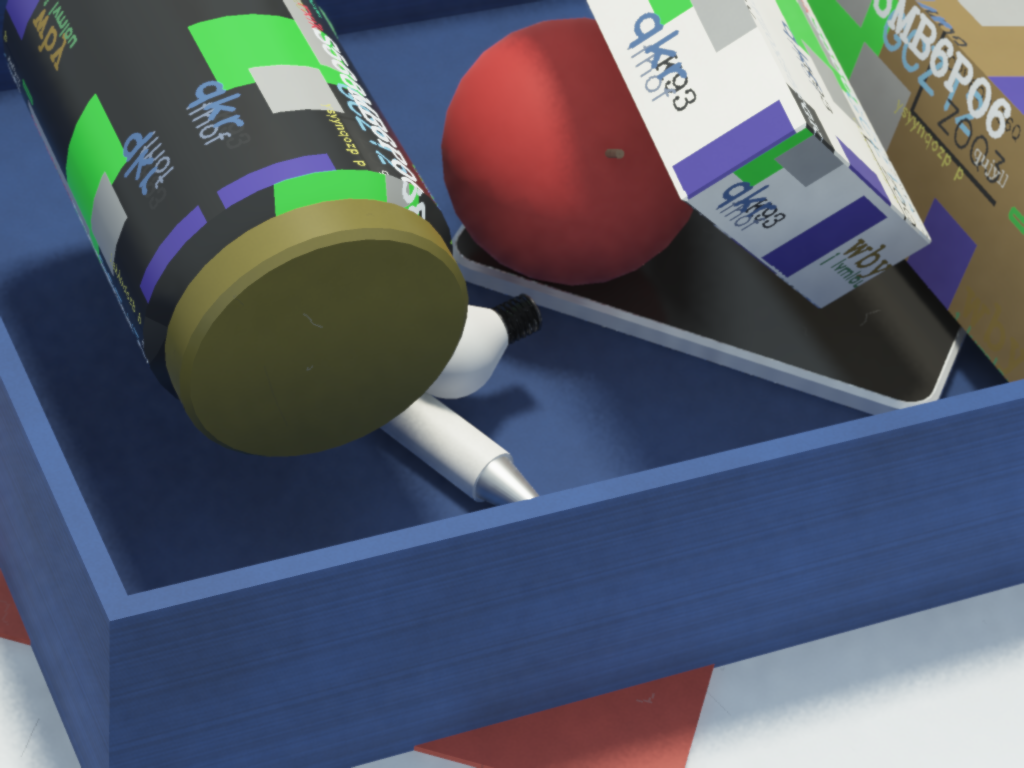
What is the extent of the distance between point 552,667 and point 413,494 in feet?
0.275

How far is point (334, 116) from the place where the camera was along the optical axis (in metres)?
0.679

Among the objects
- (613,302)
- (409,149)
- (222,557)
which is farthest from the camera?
(409,149)

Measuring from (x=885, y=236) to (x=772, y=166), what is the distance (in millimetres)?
70

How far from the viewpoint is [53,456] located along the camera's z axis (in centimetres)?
64.3

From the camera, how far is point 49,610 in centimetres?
66.6

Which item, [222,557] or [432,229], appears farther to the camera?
[222,557]

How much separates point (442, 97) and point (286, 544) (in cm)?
21.3

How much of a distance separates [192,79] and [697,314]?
0.627 feet

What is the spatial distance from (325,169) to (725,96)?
0.356 feet

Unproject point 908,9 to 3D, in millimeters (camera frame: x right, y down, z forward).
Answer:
(119, -112, 815)

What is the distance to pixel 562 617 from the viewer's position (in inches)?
26.54

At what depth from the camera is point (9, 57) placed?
29.43 inches

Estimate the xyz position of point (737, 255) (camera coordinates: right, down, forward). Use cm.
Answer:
(6.9, -3.9, 82.9)

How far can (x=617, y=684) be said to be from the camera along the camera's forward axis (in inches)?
27.66

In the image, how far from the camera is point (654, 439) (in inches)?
30.54

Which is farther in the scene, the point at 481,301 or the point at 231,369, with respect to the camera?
the point at 481,301

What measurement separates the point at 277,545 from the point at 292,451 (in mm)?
42

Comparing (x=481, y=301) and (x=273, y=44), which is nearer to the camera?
(x=273, y=44)

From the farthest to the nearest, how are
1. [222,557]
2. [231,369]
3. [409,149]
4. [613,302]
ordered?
[409,149], [613,302], [222,557], [231,369]

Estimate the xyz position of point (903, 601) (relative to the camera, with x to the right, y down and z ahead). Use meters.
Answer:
(0.106, 0.059, 0.733)

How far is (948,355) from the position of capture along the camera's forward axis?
2.639 ft

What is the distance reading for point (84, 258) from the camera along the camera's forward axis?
0.810m
